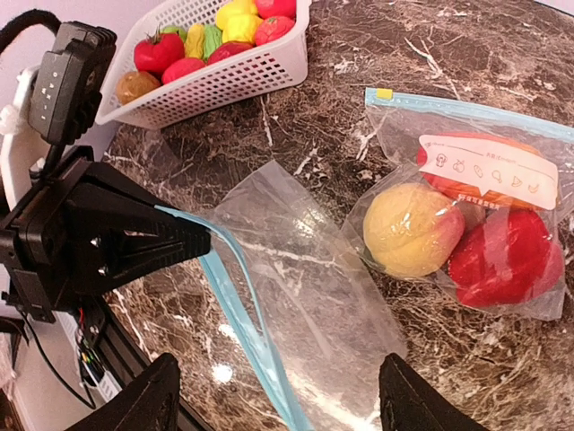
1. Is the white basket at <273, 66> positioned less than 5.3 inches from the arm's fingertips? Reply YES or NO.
NO
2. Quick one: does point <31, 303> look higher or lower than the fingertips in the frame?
higher
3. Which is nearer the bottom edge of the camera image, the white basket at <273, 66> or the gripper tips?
the gripper tips
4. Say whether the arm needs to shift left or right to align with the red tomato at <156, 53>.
left
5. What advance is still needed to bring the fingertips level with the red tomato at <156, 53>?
about 38.4 centimeters
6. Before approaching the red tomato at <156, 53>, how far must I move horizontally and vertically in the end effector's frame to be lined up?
18.1 centimeters to the left; 13.7 centimeters up
